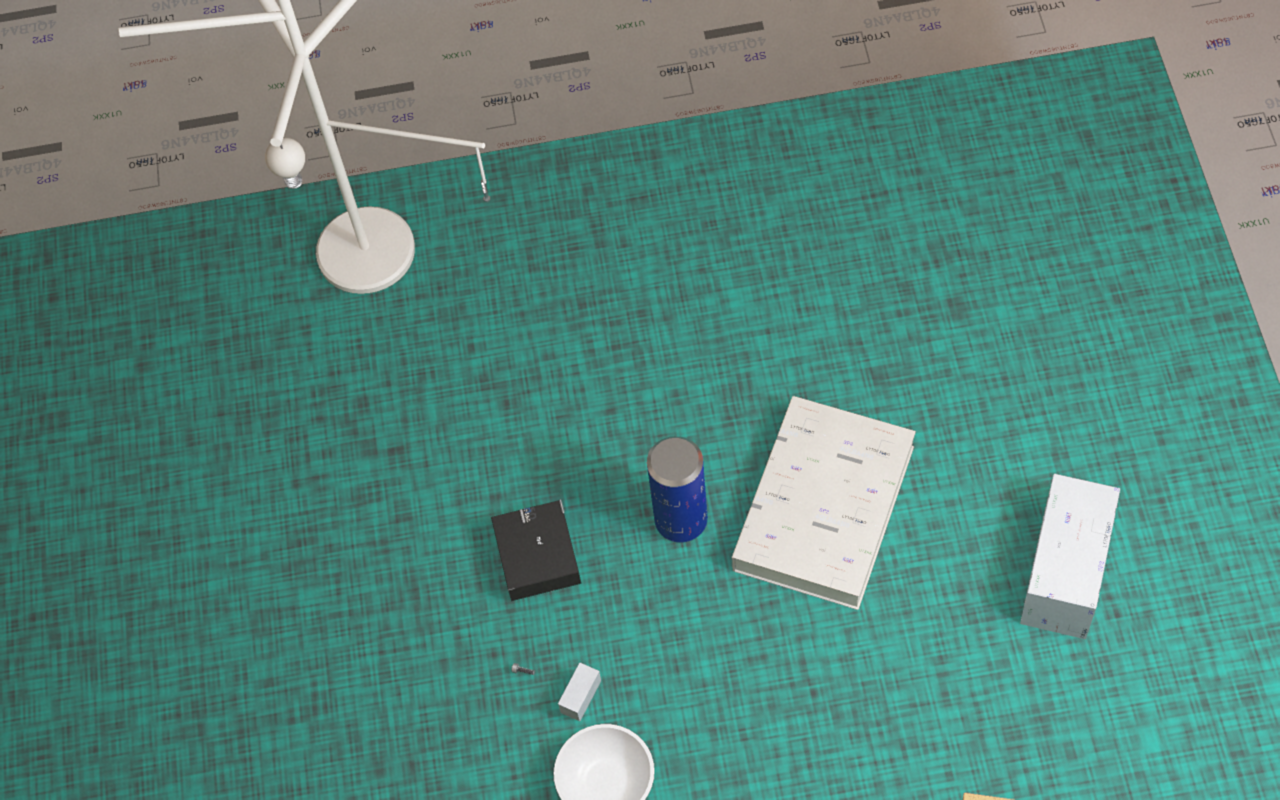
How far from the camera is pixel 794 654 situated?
2006 millimetres

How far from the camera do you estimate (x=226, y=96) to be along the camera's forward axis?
3.18 meters

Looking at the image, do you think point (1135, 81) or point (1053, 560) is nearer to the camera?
point (1053, 560)

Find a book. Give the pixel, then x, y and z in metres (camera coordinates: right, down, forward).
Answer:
(824, 502), at (0.180, 0.100, 2.044)

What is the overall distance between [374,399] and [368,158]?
1.01 metres

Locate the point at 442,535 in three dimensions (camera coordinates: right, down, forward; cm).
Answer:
(-19.7, 13.5, 209.0)

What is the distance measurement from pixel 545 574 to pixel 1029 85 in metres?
0.78

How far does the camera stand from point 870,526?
202.8 centimetres

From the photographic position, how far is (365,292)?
87.69 inches

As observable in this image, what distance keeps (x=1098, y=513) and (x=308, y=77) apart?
0.85 m

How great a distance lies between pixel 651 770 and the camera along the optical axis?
75.91 inches

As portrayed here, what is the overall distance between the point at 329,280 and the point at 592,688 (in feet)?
1.81

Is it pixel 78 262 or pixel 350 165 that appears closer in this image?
pixel 78 262

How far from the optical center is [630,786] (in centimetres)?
194.9

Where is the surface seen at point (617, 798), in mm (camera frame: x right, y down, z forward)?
(-21, 370, 1945)

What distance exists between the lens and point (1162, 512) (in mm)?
2052

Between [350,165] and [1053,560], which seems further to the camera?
[350,165]

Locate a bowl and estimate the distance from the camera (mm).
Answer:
(604, 765), 1961 mm

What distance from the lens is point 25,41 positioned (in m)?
3.25
